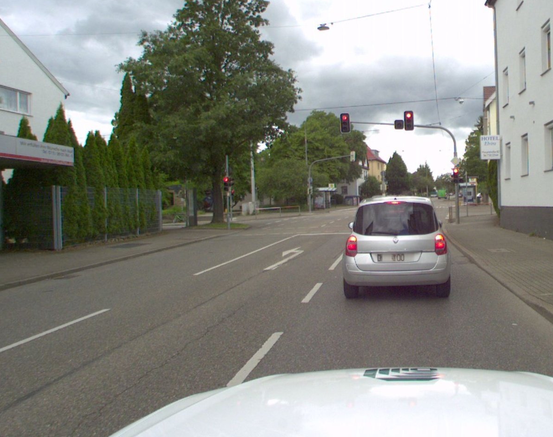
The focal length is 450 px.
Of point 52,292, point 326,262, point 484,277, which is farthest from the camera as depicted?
point 326,262

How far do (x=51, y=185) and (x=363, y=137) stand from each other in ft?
194

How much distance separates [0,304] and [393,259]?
6897 mm

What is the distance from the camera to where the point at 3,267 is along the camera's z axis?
45.0ft

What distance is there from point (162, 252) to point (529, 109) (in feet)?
44.1

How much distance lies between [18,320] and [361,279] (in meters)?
4.80

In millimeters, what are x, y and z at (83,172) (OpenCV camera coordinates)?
(-6580, -1698, 18629)

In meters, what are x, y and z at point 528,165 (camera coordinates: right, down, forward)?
(8.57, -1.75, 13.77)

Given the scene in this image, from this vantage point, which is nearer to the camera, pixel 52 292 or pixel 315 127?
pixel 52 292

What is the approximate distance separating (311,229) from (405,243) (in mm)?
17734

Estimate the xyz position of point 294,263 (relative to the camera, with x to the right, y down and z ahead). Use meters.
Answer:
(0.53, 1.06, 11.13)

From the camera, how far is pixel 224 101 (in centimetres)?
2575

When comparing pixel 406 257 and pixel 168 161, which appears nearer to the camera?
pixel 406 257

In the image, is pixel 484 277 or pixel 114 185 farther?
pixel 114 185

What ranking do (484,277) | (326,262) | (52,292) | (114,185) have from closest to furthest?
1. (484,277)
2. (52,292)
3. (326,262)
4. (114,185)

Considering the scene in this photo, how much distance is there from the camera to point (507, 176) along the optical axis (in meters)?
16.6

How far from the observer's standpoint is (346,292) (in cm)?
680

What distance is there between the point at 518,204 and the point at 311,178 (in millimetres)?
35770

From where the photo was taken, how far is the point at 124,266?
13.7m

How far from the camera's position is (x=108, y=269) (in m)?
13.3

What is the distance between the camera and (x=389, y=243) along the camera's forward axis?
640 cm

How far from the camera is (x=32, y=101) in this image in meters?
33.7

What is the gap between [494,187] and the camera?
18.0m
